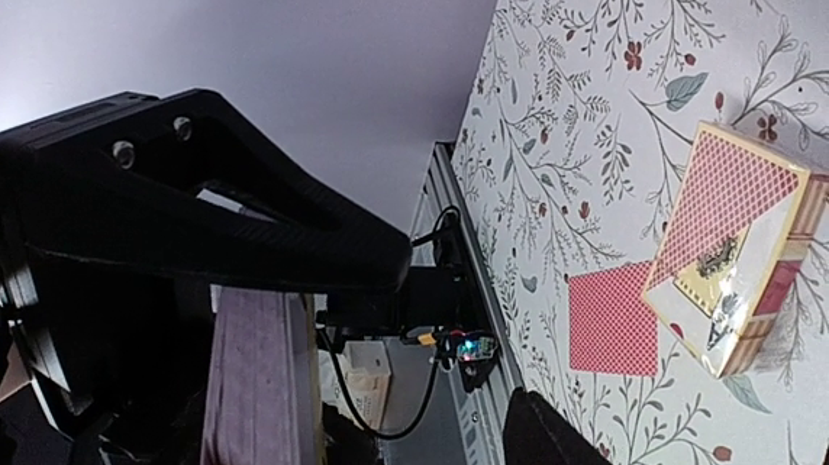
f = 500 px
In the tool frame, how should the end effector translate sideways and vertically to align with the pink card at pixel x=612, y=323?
Go 5.6 inches right and 4.1 inches down.
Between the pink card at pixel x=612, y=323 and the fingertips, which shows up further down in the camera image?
The fingertips are further down in the camera image.
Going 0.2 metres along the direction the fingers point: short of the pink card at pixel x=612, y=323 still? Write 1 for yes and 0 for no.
0
